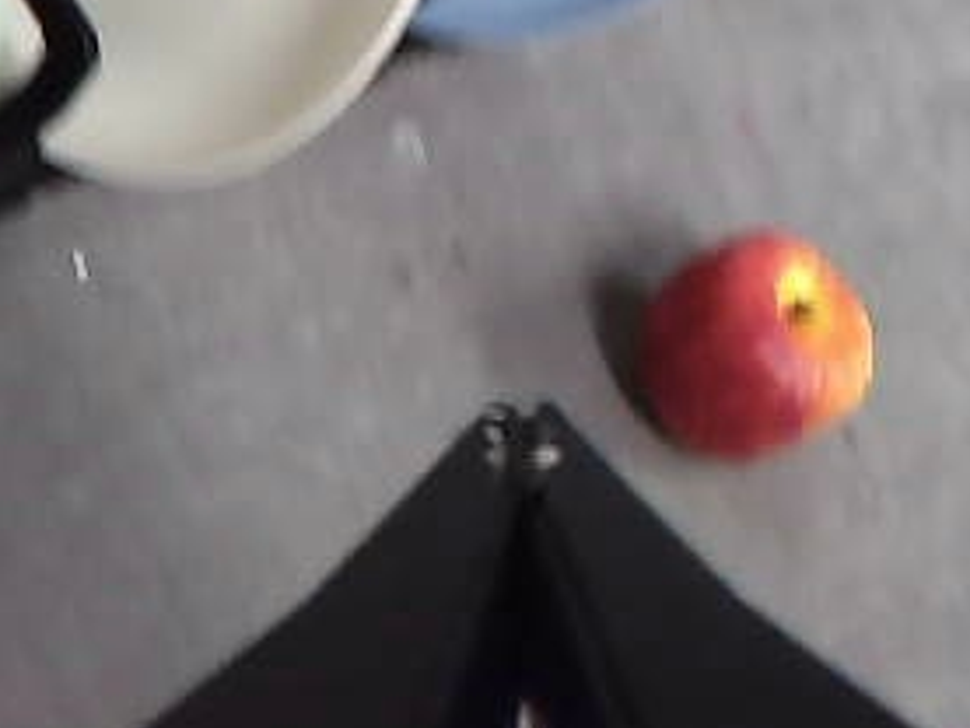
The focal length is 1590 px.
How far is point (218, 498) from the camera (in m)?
0.45
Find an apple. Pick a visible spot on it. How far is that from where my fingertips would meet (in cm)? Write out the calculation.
Where the fingertips would meet: at (532, 520), depth ≈ 12.3 cm
Apple: at (754, 330), depth ≈ 49.5 cm
Ahead = object depth − fingertip depth = 49.5 − 12.3 = 37.2 cm
Right of the fingertips ≈ 7.2 cm
Down from the fingertips ≈ 3.0 cm
Distance = √(ahead² + right² + down²) = √(37.2² + 7.2² + 3.0²) = 38.0 cm
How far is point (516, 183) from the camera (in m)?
0.56
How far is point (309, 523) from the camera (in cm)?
45.6
